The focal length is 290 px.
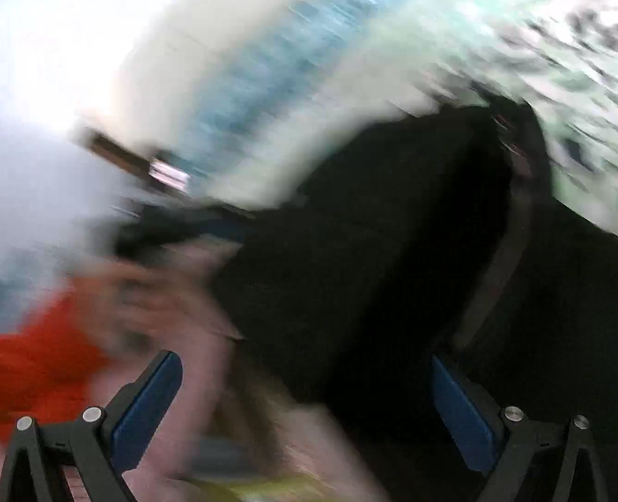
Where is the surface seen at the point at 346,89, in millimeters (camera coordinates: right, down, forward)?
(65, -272, 425)

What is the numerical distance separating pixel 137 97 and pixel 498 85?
3.391ft

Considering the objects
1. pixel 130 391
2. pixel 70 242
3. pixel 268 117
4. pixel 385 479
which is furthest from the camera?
pixel 70 242

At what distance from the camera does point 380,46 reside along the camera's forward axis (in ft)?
1.419

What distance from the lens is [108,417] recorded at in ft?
0.184

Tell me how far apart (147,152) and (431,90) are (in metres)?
0.968

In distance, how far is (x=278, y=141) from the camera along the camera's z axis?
490 mm

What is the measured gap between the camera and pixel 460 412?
0.072 metres

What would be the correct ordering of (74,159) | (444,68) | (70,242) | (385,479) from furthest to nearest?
(70,242)
(74,159)
(444,68)
(385,479)

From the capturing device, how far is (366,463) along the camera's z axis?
125mm

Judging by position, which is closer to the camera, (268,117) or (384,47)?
(384,47)

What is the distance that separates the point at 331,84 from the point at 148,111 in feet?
2.305

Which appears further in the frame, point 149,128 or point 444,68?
point 149,128

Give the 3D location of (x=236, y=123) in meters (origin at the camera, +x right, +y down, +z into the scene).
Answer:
(-0.187, -0.336, 0.681)

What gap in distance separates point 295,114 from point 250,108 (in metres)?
0.212

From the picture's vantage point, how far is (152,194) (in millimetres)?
934

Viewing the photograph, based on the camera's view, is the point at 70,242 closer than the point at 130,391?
No

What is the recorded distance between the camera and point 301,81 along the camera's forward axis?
60.6 cm

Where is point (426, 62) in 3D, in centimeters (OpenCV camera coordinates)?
(16.5, -26.6, 31.2)

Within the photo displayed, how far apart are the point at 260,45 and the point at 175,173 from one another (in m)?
0.491

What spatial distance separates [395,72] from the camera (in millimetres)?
351

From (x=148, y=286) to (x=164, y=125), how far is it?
833 millimetres

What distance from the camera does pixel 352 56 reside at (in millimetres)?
493
